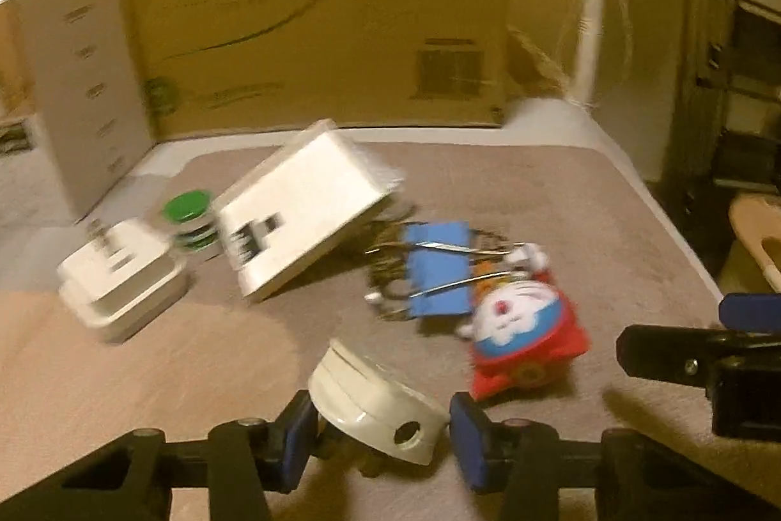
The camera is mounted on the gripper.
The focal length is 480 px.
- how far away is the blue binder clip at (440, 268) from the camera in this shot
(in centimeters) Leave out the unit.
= 20.4
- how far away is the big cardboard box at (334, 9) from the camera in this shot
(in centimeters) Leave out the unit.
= 32.1
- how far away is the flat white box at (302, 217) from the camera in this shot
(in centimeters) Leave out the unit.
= 25.2
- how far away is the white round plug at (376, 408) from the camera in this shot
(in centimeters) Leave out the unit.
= 13.4
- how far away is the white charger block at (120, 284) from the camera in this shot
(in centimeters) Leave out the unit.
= 20.9
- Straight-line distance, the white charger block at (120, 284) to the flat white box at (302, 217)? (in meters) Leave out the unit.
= 0.103
